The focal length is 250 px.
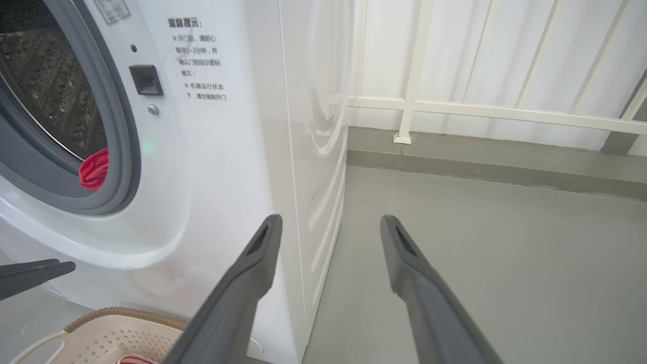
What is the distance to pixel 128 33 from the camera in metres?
0.16

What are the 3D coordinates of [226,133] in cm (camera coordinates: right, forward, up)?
(-6.5, 16.8, 3.2)

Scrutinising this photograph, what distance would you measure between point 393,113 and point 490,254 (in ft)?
1.93

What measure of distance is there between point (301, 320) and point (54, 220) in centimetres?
38.5

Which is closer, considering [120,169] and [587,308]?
[120,169]

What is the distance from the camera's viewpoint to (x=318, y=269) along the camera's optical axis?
1.370ft

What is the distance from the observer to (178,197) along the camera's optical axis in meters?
0.24

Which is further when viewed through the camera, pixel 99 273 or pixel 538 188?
pixel 538 188

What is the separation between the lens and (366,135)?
39.38 inches

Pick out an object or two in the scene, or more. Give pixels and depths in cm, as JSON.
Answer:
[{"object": "low kerb", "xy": [480, 157], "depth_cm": 87.4}, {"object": "washing machine", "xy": [242, 151], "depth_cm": 17.3}, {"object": "basket", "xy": [127, 335], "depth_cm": 38.0}]

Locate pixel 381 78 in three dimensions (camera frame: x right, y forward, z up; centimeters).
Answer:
(21.8, 90.2, 37.4)

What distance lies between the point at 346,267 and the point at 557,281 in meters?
0.47

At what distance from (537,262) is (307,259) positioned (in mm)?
588

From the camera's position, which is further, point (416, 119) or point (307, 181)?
point (416, 119)

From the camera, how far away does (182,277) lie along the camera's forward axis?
29.8cm

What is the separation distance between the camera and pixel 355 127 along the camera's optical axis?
1029 millimetres

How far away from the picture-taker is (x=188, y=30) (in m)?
0.14

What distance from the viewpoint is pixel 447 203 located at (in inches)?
29.77
